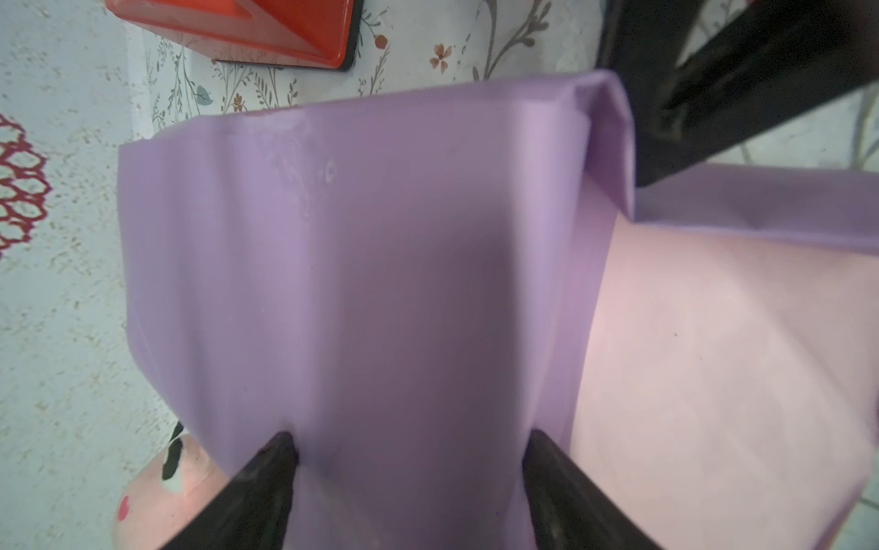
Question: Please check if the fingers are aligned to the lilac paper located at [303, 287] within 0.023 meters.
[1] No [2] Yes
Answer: [1] No

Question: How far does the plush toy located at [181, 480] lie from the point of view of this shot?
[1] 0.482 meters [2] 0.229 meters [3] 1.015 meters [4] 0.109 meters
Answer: [2] 0.229 meters

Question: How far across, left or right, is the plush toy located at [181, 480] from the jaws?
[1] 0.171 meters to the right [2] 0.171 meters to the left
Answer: [2] 0.171 meters to the left

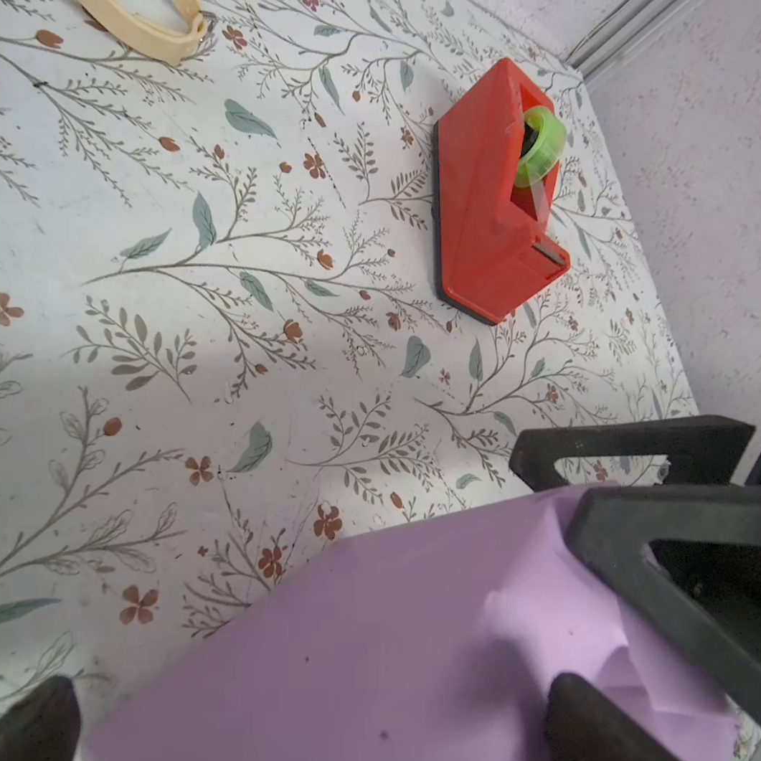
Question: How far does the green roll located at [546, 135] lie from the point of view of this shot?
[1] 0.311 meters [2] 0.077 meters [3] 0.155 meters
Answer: [1] 0.311 meters

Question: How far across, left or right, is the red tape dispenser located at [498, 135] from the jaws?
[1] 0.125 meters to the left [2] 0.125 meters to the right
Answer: [2] 0.125 meters to the right

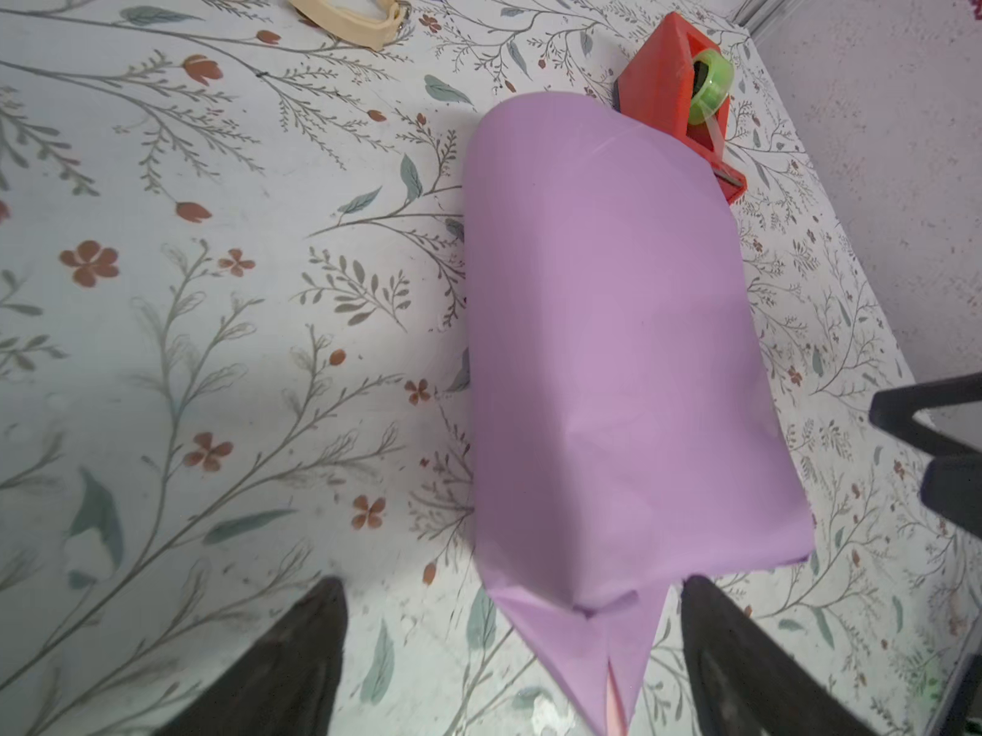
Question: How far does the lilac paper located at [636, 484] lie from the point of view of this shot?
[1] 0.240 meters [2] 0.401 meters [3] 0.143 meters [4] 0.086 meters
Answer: [3] 0.143 meters

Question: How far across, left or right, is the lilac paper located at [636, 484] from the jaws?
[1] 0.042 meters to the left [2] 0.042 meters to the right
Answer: [2] 0.042 meters to the right

